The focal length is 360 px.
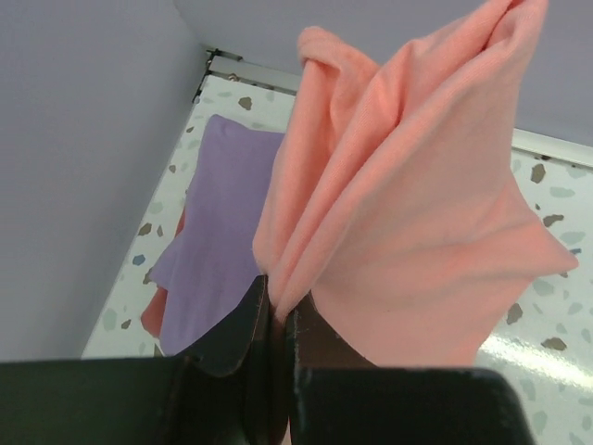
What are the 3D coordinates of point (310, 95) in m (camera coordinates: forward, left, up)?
(0.141, -0.003, 0.051)

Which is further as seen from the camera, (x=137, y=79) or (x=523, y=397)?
(x=137, y=79)

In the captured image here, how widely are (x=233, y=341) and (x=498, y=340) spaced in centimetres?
31.9

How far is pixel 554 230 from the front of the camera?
33.5cm

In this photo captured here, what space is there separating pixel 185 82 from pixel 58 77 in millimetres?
170

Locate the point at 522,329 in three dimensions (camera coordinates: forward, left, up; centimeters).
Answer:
(32.3, -19.8, -9.4)

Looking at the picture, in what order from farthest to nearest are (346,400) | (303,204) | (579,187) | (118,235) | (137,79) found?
(118,235)
(137,79)
(579,187)
(303,204)
(346,400)

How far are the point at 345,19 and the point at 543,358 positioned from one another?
0.345 meters

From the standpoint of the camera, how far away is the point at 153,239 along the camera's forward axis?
406 mm

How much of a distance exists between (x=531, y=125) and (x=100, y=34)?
415mm

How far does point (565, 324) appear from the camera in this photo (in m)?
0.318

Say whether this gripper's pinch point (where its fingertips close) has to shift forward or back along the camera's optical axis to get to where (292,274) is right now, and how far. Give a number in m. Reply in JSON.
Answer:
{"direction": "back", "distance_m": 0.024}

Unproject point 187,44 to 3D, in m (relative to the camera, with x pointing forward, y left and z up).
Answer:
(0.435, 0.140, 0.220)

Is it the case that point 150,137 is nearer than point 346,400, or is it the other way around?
point 346,400

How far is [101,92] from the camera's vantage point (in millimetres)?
343

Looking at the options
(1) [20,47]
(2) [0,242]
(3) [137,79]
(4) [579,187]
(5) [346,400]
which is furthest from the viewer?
(3) [137,79]

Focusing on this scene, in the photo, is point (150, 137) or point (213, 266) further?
point (150, 137)

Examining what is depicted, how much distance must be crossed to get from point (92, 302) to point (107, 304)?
17 mm

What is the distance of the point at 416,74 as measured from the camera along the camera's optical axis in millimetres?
139

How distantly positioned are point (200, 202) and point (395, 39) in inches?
8.94

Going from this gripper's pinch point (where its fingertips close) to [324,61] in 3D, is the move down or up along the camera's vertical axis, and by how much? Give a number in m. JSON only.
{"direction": "up", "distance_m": 0.087}

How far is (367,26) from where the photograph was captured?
31.1 centimetres

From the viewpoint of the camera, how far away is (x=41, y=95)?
292 millimetres

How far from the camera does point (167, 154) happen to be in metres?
0.437

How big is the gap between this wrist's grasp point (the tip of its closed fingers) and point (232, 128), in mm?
229

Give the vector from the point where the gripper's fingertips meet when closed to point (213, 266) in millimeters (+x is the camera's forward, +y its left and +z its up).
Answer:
(181, 73, -13)

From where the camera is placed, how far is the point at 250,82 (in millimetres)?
443
